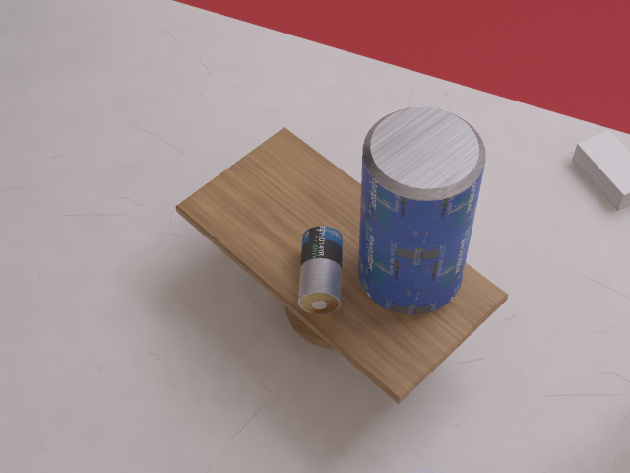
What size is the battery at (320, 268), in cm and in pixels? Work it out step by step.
Physical size ≈ 5.5 cm
Endpoints: (319, 314), (322, 226)
Size in pixels = sqrt((322 - 319)^2 + (314 - 226)^2) = 88 px
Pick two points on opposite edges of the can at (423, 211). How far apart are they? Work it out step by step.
Physical size ≈ 6.3 cm
Endpoints: (360, 209), (474, 213)
Size in pixels = sqrt((474 - 360)^2 + (213 - 209)^2) = 114 px
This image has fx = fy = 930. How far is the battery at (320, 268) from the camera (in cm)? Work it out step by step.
Distance = focal length * physical size / size in pixels = 930 * 5.5 / 88 = 58.1 cm
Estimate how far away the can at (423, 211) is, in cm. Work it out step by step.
Distance = focal length * physical size / size in pixels = 930 * 6.3 / 114 = 51.4 cm
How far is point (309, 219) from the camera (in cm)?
62.0
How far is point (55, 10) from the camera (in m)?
0.860
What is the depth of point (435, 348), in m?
0.560
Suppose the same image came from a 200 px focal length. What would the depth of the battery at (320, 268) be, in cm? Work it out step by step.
Distance = focal length * physical size / size in pixels = 200 * 5.5 / 88 = 12.5 cm
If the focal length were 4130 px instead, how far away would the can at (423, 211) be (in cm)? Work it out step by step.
Distance = focal length * physical size / size in pixels = 4130 * 6.3 / 114 = 228.2 cm
